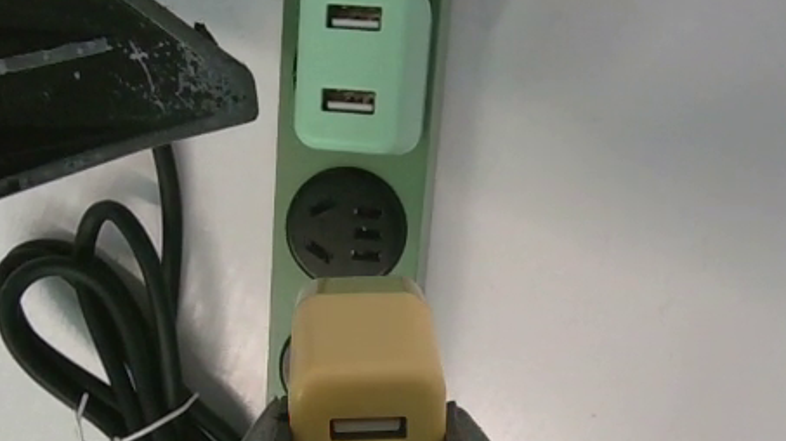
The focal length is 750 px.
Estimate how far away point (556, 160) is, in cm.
23.9
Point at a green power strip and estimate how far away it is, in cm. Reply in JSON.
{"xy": [408, 183], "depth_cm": 22.0}
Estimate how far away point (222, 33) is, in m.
0.244
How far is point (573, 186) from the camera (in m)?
0.240
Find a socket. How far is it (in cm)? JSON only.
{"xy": [346, 210], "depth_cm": 22.2}
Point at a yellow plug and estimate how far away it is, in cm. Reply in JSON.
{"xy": [366, 384], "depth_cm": 12.4}
